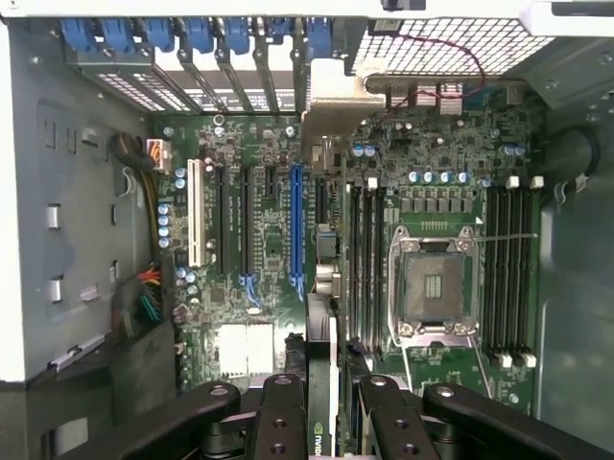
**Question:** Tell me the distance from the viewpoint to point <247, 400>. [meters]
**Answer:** 0.102 meters

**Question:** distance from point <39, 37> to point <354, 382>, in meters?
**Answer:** 0.213 meters

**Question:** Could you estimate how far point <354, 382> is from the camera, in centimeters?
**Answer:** 11.2 centimeters

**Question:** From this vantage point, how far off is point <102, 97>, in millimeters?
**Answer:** 239 millimeters

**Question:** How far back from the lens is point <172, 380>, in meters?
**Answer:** 0.296 meters

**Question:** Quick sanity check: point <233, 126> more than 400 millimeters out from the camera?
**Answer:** no

